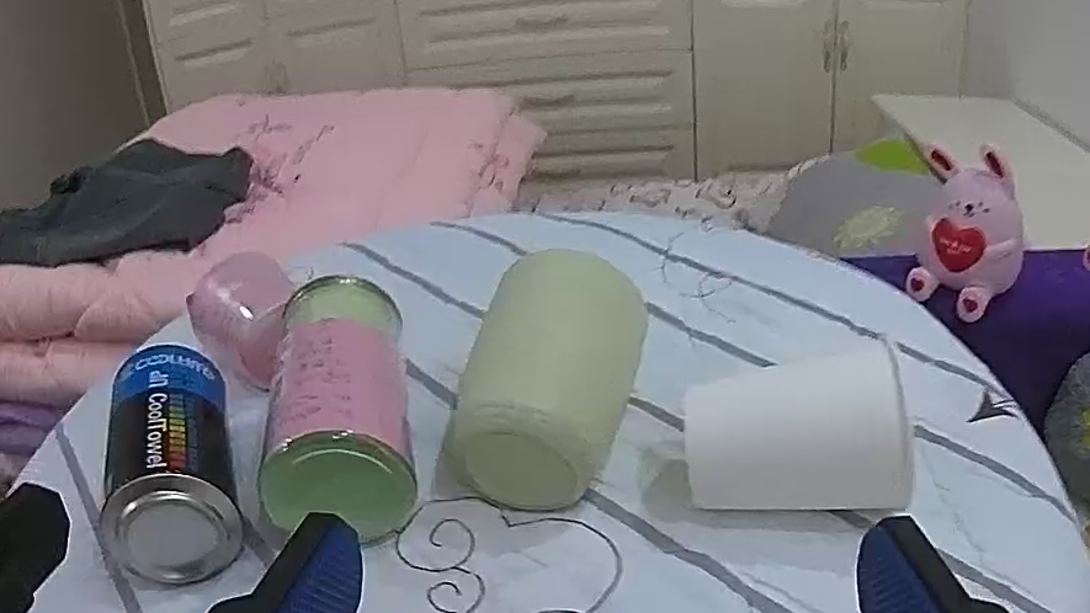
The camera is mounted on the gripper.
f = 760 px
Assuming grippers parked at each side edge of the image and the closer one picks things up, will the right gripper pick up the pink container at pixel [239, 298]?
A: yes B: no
B
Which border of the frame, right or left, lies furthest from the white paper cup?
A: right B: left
B
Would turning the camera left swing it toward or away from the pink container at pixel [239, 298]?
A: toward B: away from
A
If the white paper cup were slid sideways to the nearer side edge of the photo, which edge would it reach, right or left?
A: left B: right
B
